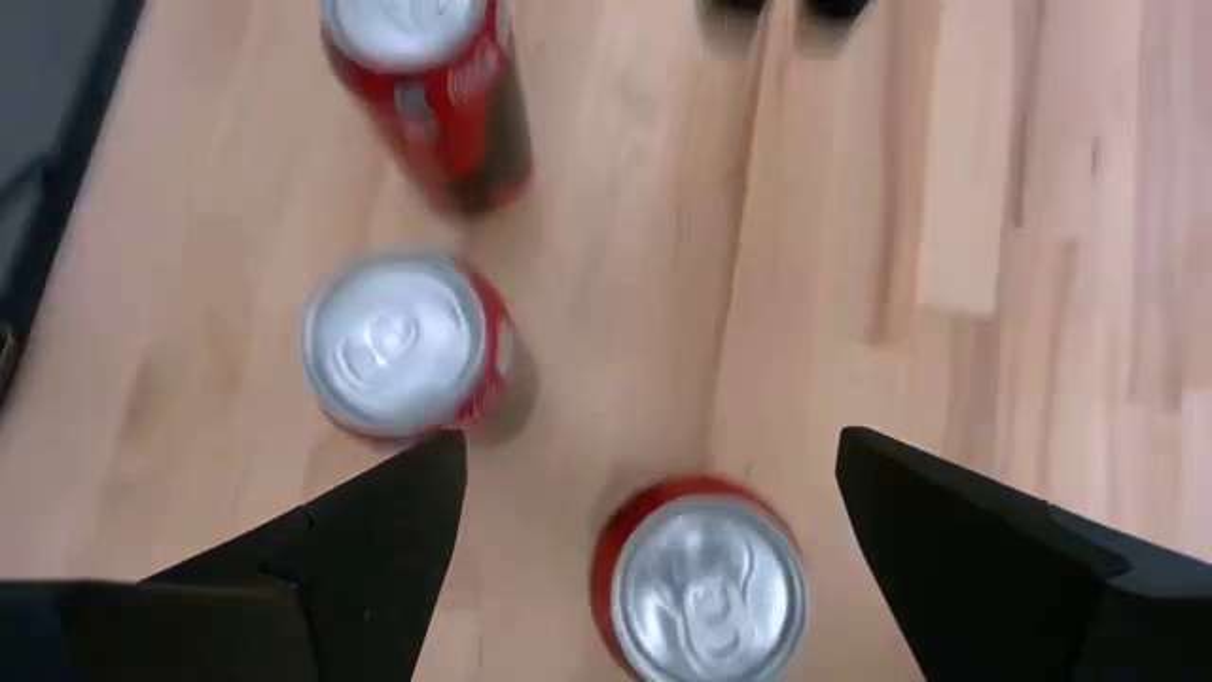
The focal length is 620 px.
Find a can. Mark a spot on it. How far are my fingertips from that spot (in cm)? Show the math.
Where the fingertips would meet: pixel (659, 450), depth ≈ 10.9 cm
Can: pixel (423, 59), depth ≈ 19.7 cm
Ahead = object depth − fingertip depth = 19.7 − 10.9 = 8.8 cm
Right of the fingertips ≈ -6.8 cm
Down from the fingertips ≈ -11.1 cm
Straight-line distance = √(ahead² + right² + down²) = √(8.8² + (-6.8)² + (-11.1)²) = 15.7 cm
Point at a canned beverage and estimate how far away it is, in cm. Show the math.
Location: (406, 334)
Edge pixels: (302, 345), (514, 345)
Span in pixels = 514 − 302 = 212 px
Real span ≈ 6.2 cm
Depth = focal length × real span / span in pixels = 620 × 6.2 / 212 = 18.1 cm
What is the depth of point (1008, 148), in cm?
32.6
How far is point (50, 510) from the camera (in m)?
0.287
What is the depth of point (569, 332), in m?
0.305
